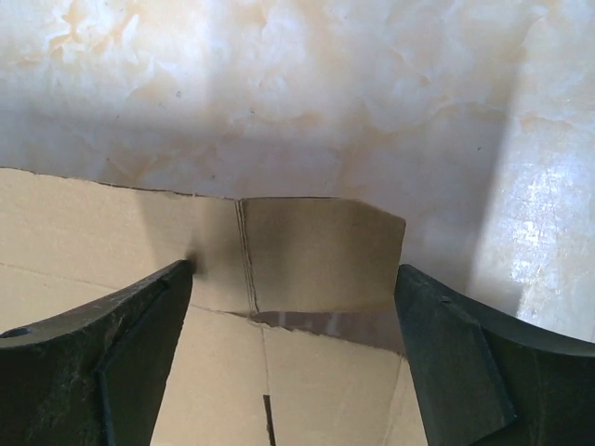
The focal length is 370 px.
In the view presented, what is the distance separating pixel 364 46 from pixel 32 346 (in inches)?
6.47

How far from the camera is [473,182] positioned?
0.16 m

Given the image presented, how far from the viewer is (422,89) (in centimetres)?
16.1

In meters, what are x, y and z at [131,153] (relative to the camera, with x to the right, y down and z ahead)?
(-0.108, -0.047, 0.236)

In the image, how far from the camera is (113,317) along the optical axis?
3.45 inches

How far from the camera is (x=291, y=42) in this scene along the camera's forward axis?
0.18 metres

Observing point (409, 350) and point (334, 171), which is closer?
point (409, 350)

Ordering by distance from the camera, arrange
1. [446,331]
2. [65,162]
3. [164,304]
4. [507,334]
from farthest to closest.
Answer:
[65,162] > [164,304] > [446,331] > [507,334]

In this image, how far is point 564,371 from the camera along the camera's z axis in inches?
2.19

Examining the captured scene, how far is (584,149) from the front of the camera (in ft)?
0.47

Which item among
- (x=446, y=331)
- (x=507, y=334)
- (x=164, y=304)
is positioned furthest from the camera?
(x=164, y=304)

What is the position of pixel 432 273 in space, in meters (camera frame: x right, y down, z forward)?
(0.068, 0.024, 0.181)

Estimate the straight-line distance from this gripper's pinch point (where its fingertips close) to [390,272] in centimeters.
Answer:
4.2

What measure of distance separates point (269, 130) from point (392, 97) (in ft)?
0.21

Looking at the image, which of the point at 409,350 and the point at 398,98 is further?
the point at 398,98

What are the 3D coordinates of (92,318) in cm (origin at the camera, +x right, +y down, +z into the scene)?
(-4.8, 2.2, 8.5)

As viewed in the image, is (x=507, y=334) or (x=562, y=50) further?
(x=562, y=50)

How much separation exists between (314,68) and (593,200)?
13.4 centimetres

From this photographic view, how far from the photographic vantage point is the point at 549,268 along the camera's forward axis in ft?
0.53

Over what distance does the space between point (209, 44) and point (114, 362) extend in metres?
0.17

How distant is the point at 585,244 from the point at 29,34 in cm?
34.4

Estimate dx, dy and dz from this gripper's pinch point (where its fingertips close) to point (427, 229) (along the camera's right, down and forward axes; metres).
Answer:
(0.067, -0.019, 0.028)

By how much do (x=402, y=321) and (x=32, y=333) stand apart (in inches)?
4.50

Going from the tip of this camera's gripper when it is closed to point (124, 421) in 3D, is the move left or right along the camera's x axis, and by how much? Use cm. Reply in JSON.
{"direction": "left", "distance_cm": 4.1}

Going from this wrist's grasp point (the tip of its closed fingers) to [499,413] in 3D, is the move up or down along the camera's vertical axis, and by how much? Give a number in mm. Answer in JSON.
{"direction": "down", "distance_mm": 18}

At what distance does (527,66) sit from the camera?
14.4cm

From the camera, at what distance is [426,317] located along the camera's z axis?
11.3 centimetres
